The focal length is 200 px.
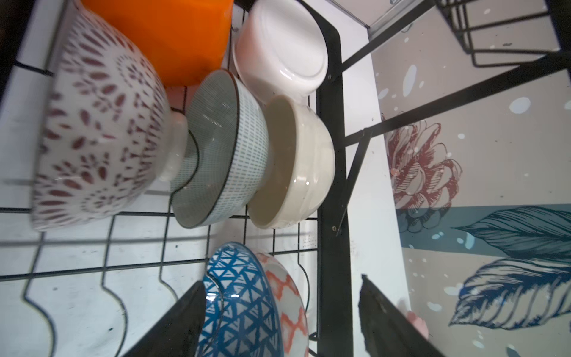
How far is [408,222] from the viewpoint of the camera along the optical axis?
0.475 metres

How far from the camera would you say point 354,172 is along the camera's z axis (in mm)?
221

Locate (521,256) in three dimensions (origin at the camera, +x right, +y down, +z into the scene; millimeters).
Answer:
(390, 125, 329)

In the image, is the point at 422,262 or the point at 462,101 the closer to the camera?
the point at 462,101

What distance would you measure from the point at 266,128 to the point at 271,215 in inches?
2.37

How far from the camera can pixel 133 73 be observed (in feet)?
0.325

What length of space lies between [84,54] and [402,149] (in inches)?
21.53

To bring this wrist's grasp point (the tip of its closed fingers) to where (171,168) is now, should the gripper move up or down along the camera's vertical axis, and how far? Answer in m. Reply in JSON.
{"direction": "up", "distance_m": 0.055}

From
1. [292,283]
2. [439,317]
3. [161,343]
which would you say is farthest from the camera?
[439,317]

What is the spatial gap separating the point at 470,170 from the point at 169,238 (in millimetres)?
503

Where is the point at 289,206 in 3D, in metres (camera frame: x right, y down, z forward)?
(0.004, 0.020, 0.140)

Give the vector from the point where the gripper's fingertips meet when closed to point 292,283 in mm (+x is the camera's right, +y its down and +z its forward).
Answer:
(7, 22, 48)

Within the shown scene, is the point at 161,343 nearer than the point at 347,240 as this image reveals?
Yes

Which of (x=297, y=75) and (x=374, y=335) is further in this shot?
(x=297, y=75)

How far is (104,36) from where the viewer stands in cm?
9.3

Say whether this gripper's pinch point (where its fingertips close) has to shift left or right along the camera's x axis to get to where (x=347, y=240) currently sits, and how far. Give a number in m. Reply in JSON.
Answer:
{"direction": "right", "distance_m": 0.073}

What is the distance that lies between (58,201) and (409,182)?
551 millimetres

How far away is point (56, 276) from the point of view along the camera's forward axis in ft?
0.475

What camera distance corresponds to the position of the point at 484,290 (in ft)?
1.205

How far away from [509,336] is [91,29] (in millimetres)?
623

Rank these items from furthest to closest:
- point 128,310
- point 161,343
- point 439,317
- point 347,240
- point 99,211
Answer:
point 439,317
point 347,240
point 128,310
point 99,211
point 161,343

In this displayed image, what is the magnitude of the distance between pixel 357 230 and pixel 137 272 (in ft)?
1.005

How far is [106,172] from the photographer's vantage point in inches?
3.62

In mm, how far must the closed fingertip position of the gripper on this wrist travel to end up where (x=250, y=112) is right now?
97

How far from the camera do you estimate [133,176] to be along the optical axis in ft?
0.343

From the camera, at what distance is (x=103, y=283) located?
15.7 centimetres

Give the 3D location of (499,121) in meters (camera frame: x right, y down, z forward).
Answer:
(0.373, -0.087, 0.347)
